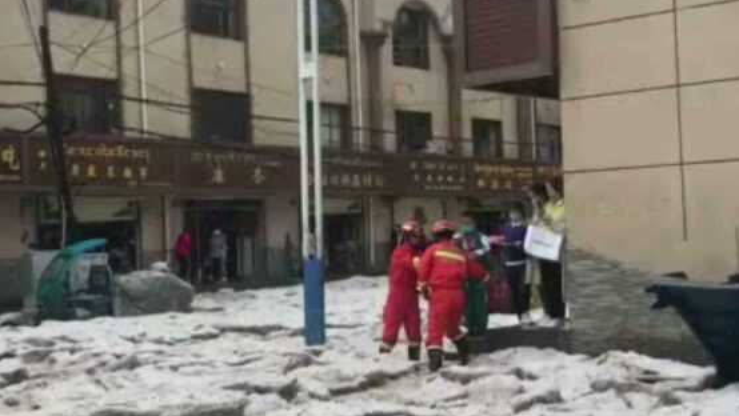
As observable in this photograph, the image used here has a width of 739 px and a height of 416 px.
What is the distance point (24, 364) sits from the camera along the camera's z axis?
13.4 meters

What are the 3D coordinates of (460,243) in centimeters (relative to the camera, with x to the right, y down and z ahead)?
(91, 35, 1306)

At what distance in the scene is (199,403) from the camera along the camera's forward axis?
33.6 ft

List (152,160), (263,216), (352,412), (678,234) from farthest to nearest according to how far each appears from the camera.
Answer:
1. (263,216)
2. (152,160)
3. (678,234)
4. (352,412)

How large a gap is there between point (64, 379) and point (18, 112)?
657 inches

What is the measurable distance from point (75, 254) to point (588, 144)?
10951 millimetres

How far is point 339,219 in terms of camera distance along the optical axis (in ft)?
123

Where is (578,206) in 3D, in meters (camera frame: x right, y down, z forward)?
(1.97, -0.02, 12.35)

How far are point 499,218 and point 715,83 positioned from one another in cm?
3172

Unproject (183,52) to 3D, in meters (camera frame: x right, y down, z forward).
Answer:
(-4.62, -3.85, 32.33)

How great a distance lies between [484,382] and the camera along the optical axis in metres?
10.9

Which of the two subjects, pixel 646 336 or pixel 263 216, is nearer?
pixel 646 336

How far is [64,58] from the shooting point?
96.0 feet

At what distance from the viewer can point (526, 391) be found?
1052 centimetres

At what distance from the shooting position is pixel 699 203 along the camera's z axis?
37.5 feet

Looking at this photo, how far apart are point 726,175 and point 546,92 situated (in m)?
3.26

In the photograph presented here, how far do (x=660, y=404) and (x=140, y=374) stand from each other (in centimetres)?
491

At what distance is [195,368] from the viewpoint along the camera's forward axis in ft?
42.0

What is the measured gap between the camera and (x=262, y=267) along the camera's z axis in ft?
113

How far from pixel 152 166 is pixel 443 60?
1515 centimetres

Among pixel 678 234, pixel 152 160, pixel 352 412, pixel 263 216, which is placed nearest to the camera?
pixel 352 412

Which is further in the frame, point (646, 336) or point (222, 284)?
point (222, 284)

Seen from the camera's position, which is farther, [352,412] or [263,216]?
[263,216]
